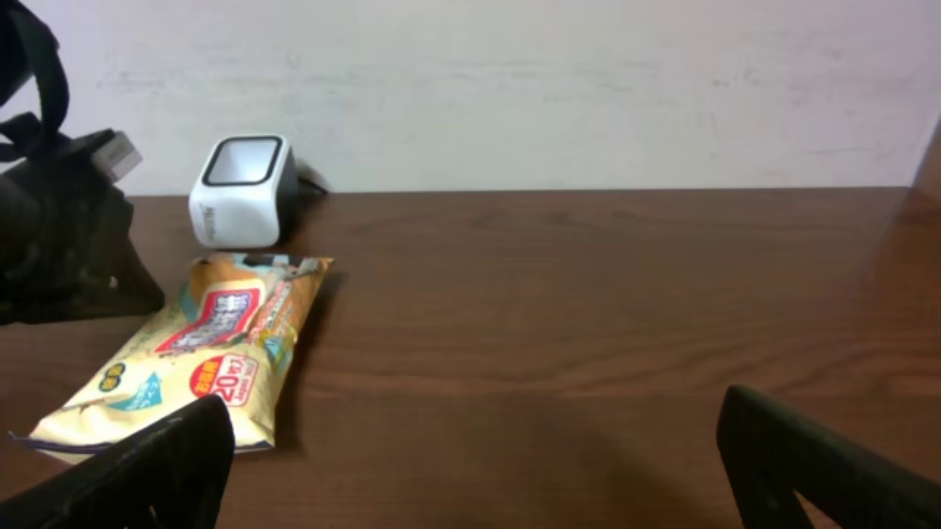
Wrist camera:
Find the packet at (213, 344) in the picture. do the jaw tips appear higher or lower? lower
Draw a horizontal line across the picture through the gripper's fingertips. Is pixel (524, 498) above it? no
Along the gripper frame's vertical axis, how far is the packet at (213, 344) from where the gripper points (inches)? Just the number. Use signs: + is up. -4.0
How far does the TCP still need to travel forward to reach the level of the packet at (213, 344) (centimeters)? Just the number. 18.1
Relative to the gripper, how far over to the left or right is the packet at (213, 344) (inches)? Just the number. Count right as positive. -6.4
